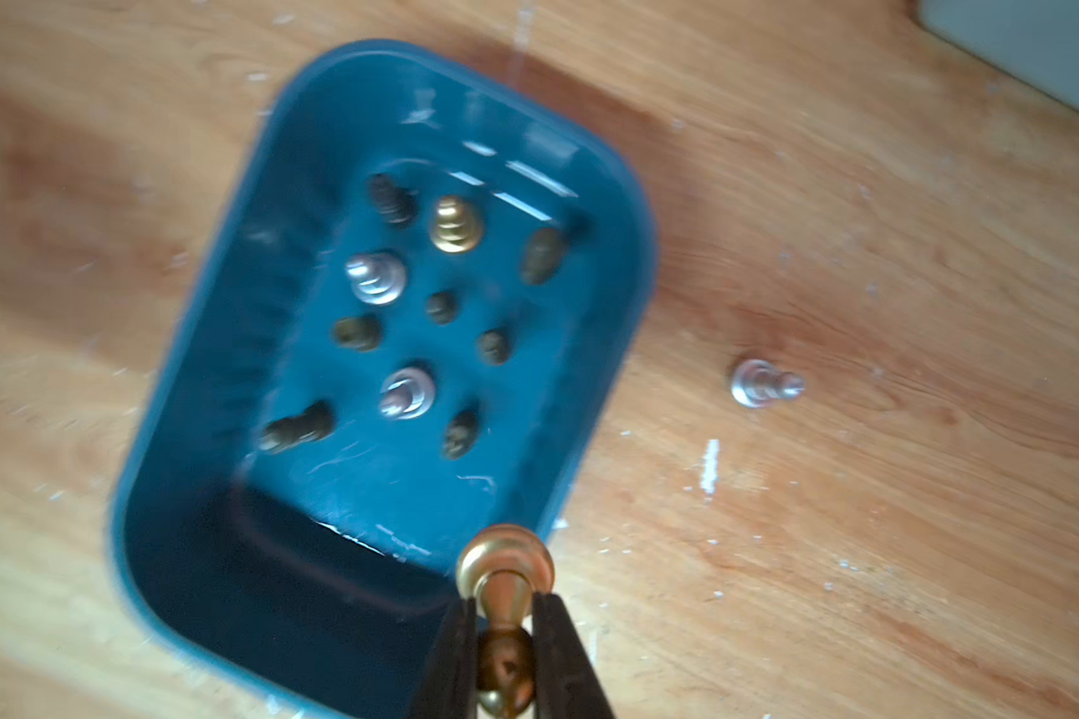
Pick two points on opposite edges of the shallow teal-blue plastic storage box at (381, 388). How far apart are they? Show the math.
Physical span: about 24.6 cm
Opposite edges: (255, 689), (508, 90)
Apparent span = sqrt((508 - 255)^2 + (689 - 90)^2) = 650 px
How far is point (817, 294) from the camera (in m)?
0.239
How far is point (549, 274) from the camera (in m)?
0.225
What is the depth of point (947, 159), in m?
0.237
